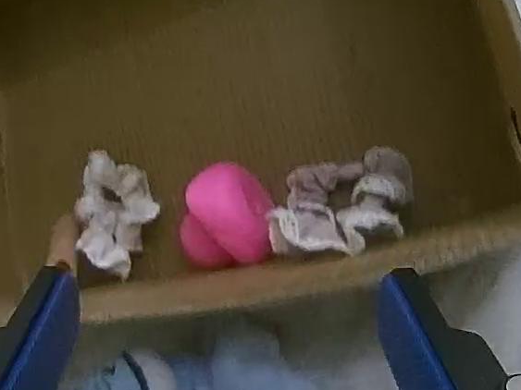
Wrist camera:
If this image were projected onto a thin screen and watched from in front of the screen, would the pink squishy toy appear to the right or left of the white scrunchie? right
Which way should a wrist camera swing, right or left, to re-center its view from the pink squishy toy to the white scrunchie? left
